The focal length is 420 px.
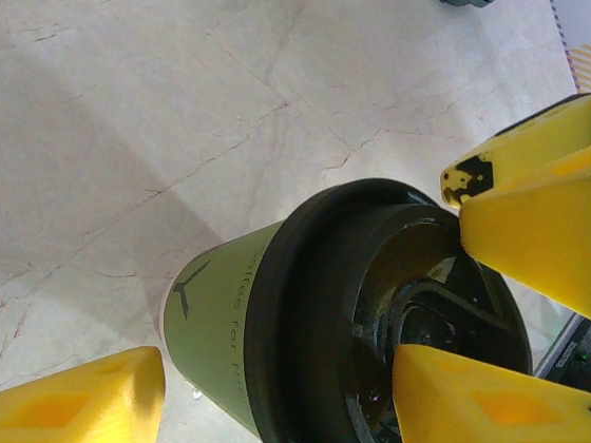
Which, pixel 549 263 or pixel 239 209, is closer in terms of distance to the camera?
pixel 549 263

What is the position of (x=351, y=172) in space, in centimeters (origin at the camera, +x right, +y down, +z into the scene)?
(3.6, -3.2, 27.0)

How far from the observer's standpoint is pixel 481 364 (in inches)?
3.21

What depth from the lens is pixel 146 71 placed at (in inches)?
7.59

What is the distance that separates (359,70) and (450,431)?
261 millimetres

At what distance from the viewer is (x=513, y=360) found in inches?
4.71

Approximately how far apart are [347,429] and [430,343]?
4.0 cm

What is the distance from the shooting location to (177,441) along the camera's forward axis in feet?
0.595

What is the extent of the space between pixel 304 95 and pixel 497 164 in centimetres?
12.6

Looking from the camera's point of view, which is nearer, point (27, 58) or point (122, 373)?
point (122, 373)

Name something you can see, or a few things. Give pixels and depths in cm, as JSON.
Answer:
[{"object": "cup", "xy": [223, 316], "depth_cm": 11.8}]

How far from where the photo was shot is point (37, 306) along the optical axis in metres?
0.154

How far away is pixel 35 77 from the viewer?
0.163 metres

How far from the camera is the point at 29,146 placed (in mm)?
159

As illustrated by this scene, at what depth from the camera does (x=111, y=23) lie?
0.185 meters

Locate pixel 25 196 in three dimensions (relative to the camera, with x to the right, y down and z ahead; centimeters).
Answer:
(-10.6, -1.0, 15.6)

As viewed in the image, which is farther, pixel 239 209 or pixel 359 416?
pixel 239 209
